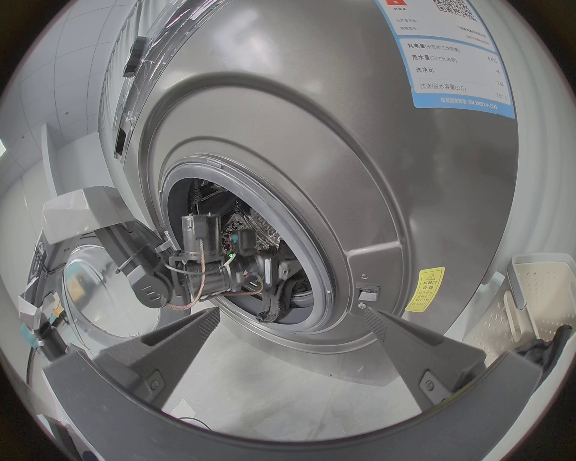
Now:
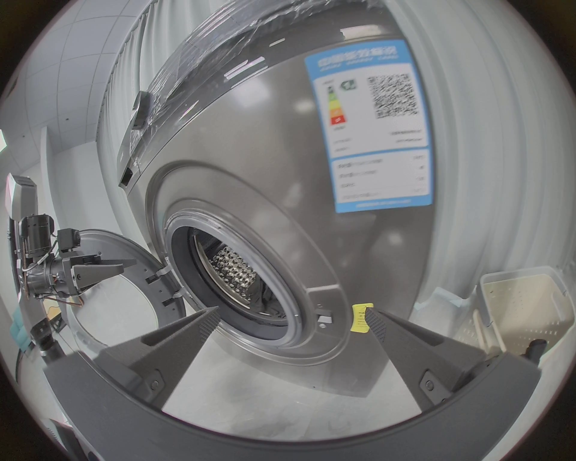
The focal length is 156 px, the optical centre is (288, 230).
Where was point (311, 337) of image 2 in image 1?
[341, 321]
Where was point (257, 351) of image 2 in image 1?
[270, 336]
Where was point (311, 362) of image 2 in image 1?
[335, 349]
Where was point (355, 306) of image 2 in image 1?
[422, 272]
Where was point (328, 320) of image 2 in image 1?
[372, 298]
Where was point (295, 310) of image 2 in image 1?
[328, 284]
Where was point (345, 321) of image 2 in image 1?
[400, 297]
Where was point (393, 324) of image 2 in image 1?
on the gripper
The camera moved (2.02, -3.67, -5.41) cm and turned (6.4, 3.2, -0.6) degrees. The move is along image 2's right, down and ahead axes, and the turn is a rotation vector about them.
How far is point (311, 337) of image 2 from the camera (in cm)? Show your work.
In image 1: (341, 321)
Lens distortion: too large to triangulate
Estimated depth: about 21.6 cm
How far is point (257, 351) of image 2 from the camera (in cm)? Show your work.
In image 1: (270, 336)
Lens distortion: too large to triangulate
Estimated depth: about 35.1 cm
